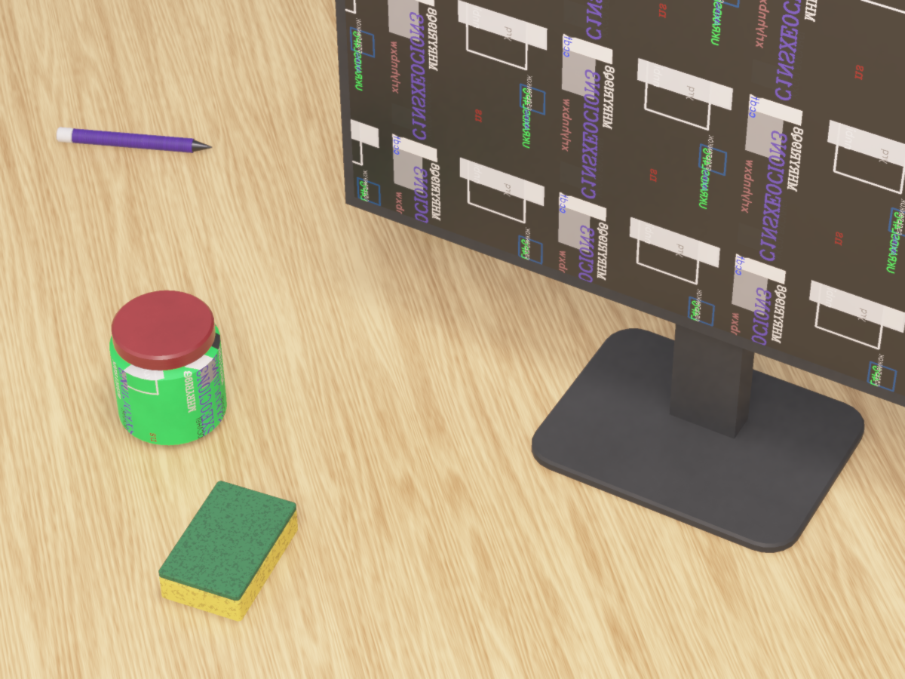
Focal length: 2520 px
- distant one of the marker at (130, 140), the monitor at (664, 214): The marker
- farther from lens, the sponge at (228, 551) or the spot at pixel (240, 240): The spot at pixel (240, 240)
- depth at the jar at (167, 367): 6.2ft
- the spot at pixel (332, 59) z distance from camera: 7.5ft
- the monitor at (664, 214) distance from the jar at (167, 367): 1.3ft
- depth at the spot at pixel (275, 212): 7.0ft
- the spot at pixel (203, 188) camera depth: 7.1ft
